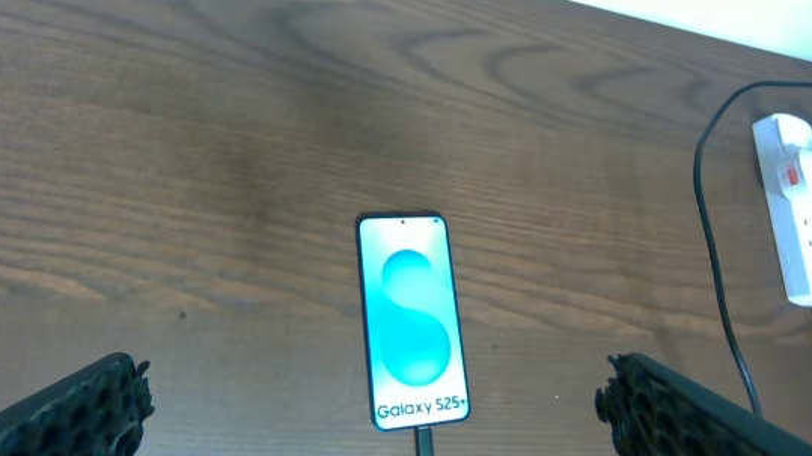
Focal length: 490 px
(1) is the phone on the gripper's right side
Solution: yep
(2) How much approach distance remains between the fingertips and the phone?
Solution: 0.235 m
